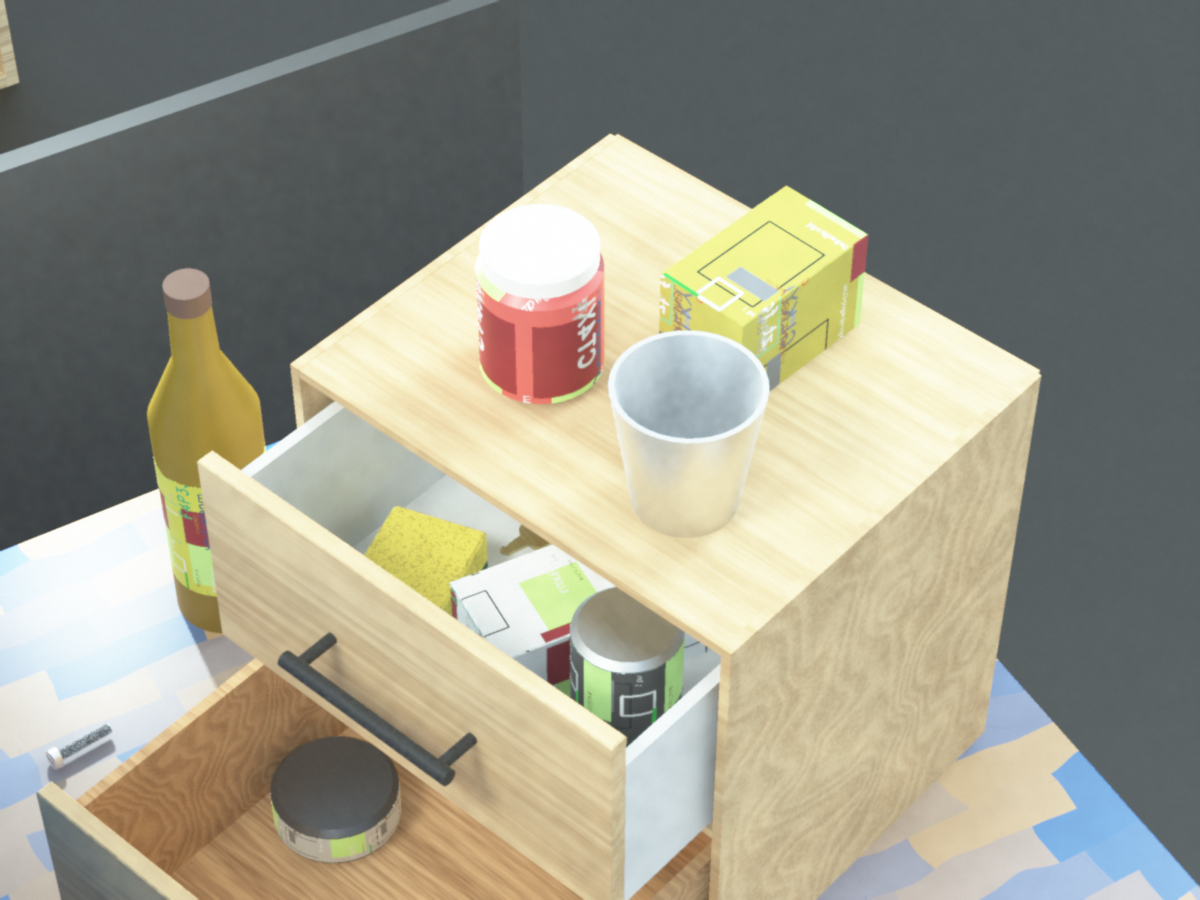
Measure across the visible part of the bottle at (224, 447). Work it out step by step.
True size ≈ 7.4 cm
Edge pixels: (154, 456), (264, 443)
Apparent size = √((264 - 154)² + (456 - 443)²) = 111 px
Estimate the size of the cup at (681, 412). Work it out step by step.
True size ≈ 11.5 cm
Edge pixels: (650, 527), (703, 332)
Apparent size = √((703 - 650)² + (527 - 332)²) = 202 px
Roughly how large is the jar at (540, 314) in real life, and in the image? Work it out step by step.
True size ≈ 11.7 cm
Edge pixels: (540, 205), (540, 403)
Apparent size = 403 - 205 = 198 px
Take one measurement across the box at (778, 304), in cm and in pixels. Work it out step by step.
True size ≈ 9.6 cm
Edge pixels: (723, 230), (816, 355)
Apparent size = √((816 - 723)² + (355 - 230)²) = 156 px
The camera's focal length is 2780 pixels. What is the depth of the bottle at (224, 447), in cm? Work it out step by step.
Depth = focal length · true size / apparent size = 2780 · 7.4 / 111 = 185.3 cm
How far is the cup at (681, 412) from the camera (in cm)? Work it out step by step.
Depth = focal length · true size / apparent size = 2780 · 11.5 / 202 = 158.3 cm
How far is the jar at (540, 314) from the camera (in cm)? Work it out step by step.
Depth = focal length · true size / apparent size = 2780 · 11.7 / 198 = 164.3 cm
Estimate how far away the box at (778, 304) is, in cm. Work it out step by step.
Depth = focal length · true size / apparent size = 2780 · 9.6 / 156 = 171.1 cm
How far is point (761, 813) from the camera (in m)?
1.674
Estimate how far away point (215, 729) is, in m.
1.781
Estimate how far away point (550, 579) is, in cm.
169.3
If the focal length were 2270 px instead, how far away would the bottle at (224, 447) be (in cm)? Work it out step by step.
Depth = focal length · true size / apparent size = 2270 · 7.4 / 111 = 151.3 cm
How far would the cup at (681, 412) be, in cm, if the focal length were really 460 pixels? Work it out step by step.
Depth = focal length · true size / apparent size = 460 · 11.5 / 202 = 26.2 cm
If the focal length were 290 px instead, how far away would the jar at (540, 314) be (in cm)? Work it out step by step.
Depth = focal length · true size / apparent size = 290 · 11.7 / 198 = 17.1 cm
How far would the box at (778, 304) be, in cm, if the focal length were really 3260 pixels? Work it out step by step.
Depth = focal length · true size / apparent size = 3260 · 9.6 / 156 = 200.6 cm
